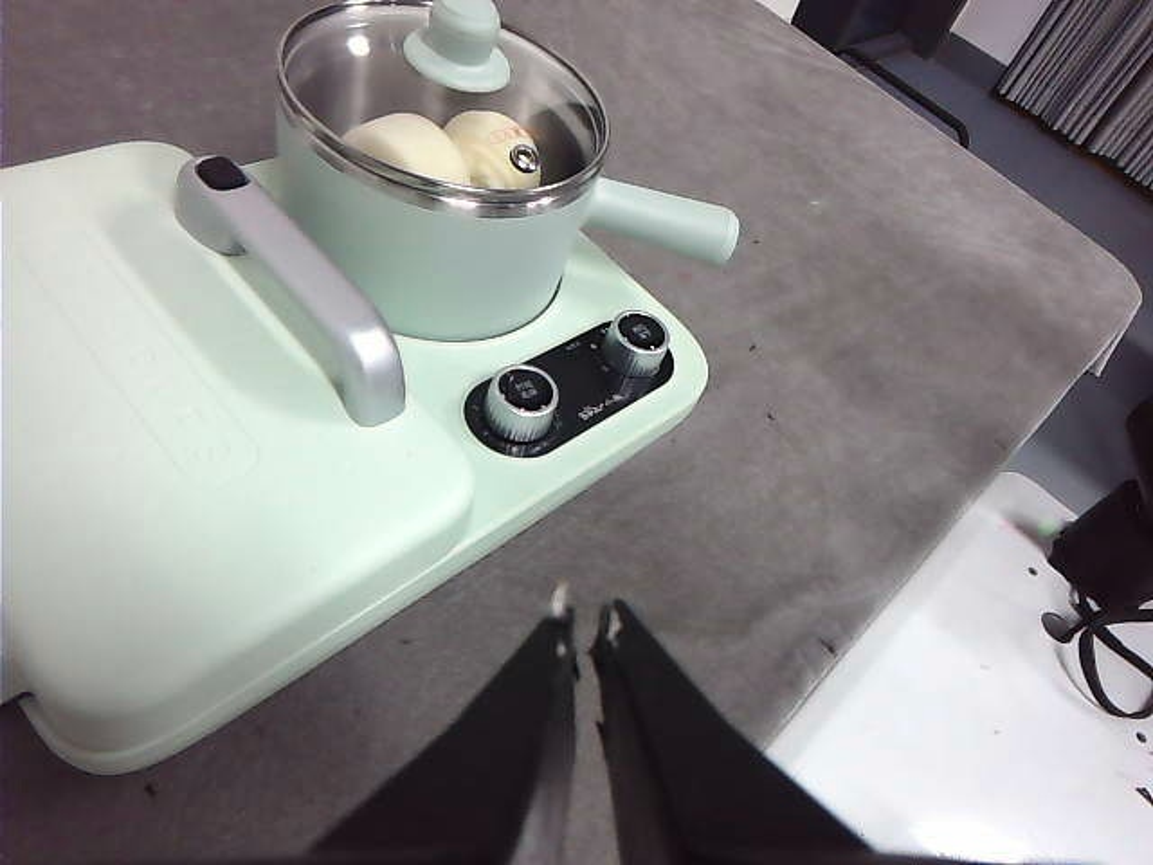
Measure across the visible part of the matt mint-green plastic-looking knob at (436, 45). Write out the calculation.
Physical span ≈ 4.2 cm
Edges: (404, 45), (496, 45)
Apparent span = 496 − 404 = 92 px
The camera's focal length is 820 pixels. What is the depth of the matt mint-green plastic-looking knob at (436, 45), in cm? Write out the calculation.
Depth = focal length × physical span ÷ apparent span = 820 × 4.2 ÷ 92 = 37.4 cm
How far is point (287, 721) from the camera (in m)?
0.335
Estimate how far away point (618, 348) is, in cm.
42.7
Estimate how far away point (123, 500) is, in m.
0.284
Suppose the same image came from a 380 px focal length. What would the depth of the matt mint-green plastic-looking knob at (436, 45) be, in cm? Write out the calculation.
Depth = focal length × physical span ÷ apparent span = 380 × 4.2 ÷ 92 = 17.3 cm
